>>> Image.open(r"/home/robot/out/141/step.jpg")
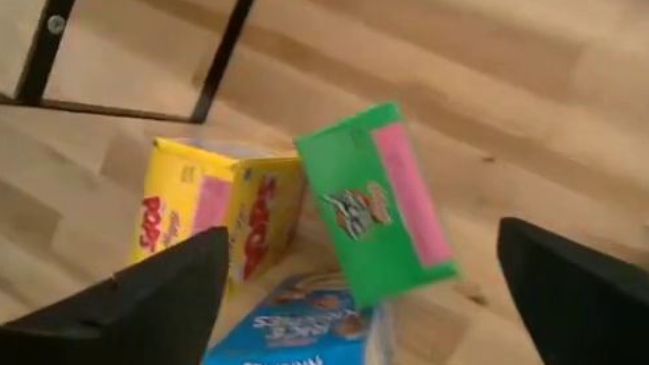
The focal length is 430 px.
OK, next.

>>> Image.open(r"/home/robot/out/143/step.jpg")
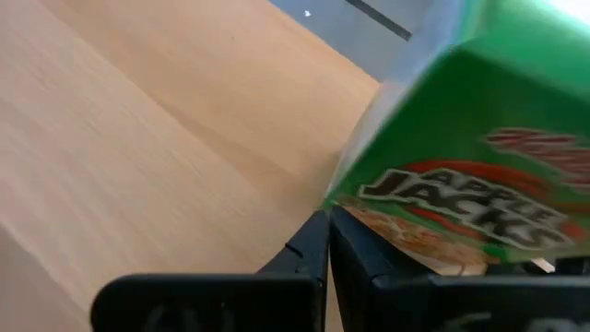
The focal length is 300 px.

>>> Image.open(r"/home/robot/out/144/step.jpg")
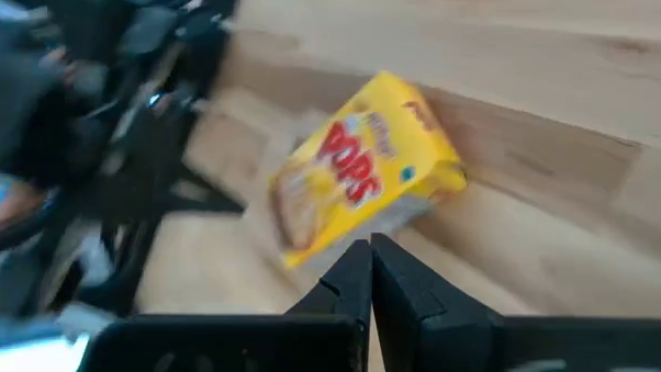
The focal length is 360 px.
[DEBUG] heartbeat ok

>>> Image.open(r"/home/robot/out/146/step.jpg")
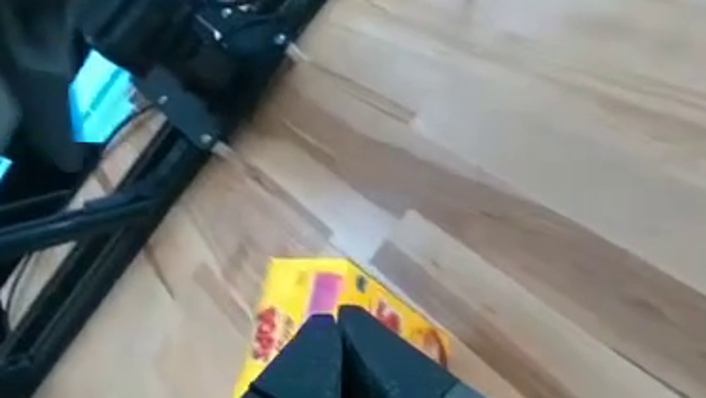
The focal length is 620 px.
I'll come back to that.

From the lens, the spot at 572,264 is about 0.335m away.
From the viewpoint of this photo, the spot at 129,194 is 0.545m away.
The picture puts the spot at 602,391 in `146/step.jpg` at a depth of 0.299m.
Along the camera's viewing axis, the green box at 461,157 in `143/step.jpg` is 0.078m out.
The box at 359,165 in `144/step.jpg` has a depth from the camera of 0.201m.
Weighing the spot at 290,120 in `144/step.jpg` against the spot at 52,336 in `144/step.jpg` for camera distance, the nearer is the spot at 290,120 in `144/step.jpg`.
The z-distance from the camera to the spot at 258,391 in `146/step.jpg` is 0.070m.
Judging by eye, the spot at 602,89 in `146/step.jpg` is 0.371m from the camera.
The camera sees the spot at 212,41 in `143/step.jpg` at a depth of 0.187m.
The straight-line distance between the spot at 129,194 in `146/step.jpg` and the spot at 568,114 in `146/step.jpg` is 0.374m.
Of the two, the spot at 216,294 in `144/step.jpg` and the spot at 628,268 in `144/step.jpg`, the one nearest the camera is the spot at 628,268 in `144/step.jpg`.
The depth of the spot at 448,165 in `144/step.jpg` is 0.182m.
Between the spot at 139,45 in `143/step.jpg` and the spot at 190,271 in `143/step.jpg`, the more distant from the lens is the spot at 139,45 in `143/step.jpg`.
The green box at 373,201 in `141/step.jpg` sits 0.164m from the camera.
